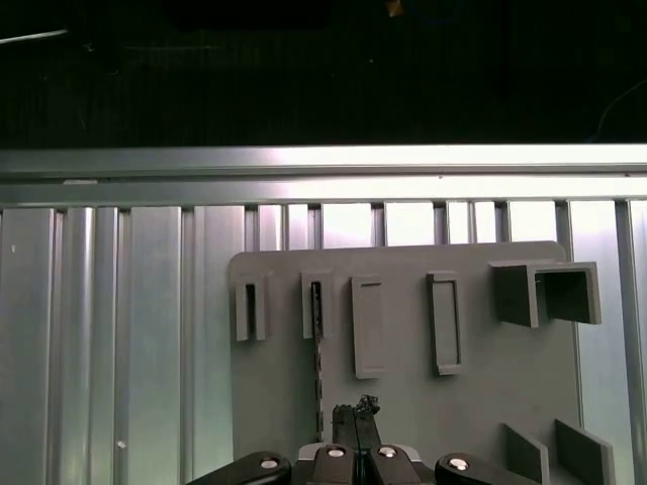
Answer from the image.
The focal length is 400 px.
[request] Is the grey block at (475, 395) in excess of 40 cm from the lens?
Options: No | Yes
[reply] No
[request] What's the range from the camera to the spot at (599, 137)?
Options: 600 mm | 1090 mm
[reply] 1090 mm
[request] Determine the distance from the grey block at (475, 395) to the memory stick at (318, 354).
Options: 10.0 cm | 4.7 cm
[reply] 10.0 cm
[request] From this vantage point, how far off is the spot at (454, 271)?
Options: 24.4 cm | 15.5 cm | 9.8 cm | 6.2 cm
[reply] 24.4 cm
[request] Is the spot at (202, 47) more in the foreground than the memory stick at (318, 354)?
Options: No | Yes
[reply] No
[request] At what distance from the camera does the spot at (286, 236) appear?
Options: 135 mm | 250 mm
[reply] 250 mm
